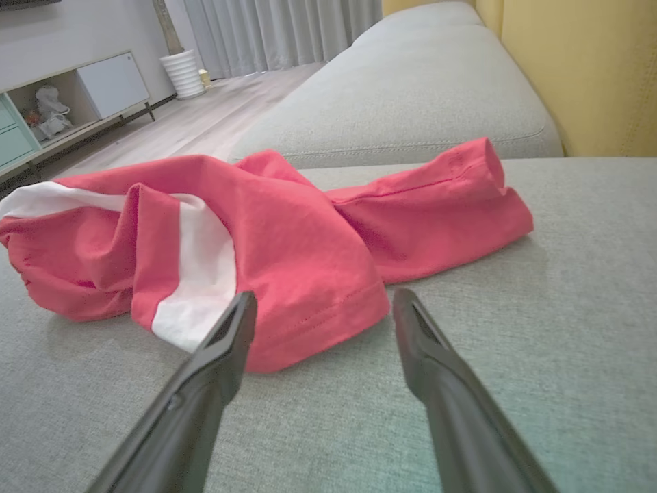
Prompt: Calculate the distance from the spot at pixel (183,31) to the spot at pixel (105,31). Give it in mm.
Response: 991

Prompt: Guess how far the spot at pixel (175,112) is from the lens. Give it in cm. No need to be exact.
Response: 285

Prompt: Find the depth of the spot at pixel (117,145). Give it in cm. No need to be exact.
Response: 231

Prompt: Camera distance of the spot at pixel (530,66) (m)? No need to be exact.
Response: 0.76

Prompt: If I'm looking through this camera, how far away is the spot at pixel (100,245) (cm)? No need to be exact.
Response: 21

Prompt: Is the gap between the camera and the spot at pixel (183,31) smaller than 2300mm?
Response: No

